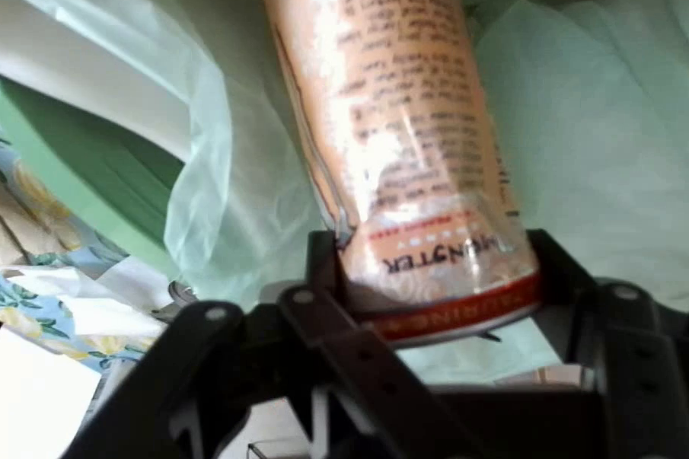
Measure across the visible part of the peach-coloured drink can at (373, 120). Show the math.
True size ≈ 5.0 cm
Edge pixels: (301, 141), (482, 89)
Apparent size = √((482 - 301)² + (141 - 89)²) = 188 px
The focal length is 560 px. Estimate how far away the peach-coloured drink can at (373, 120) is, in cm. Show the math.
Distance from the camera = focal length × true size / apparent size = 560 × 5.0 / 188 = 14.9 cm
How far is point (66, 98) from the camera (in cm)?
13.4
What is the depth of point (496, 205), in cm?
14.0
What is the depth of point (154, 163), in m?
0.16
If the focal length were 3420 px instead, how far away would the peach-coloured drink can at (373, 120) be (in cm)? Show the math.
Distance from the camera = focal length × true size / apparent size = 3420 × 5.0 / 188 = 91.0 cm
